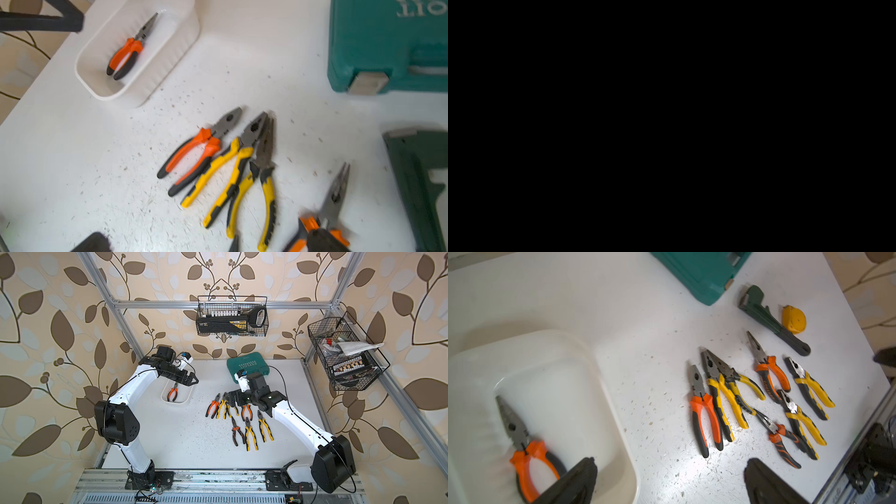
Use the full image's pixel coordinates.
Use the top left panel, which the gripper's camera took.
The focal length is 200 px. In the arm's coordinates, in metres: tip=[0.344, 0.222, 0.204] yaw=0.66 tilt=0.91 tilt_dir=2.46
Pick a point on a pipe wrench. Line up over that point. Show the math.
Pipe wrench: pixel (410, 190)
Spot straight below the gripper: (248, 231)
Gap right in the picture ≈ 0.177 m
Gap up in the picture ≈ 0.040 m
Picture right, in the arm's axes = (cos(yaw), sin(yaw)) = (cos(0.66), sin(0.66)) = (0.790, 0.613)
Picture up, in the arm's axes = (-sin(yaw), cos(yaw)) = (-0.613, 0.790)
Move = gap right × picture right + gap up × picture up = 0.177 × (0.790, 0.613) + 0.040 × (-0.613, 0.790) = (0.115, 0.140) m
New position = tip + move = (0.344, 0.222) + (0.115, 0.140) = (0.459, 0.362) m
Length of the move = √(0.115² + 0.140²) = 0.181 m
Lined up before the move (within 0.02 m)? 0.181 ≥ 0.02, so no
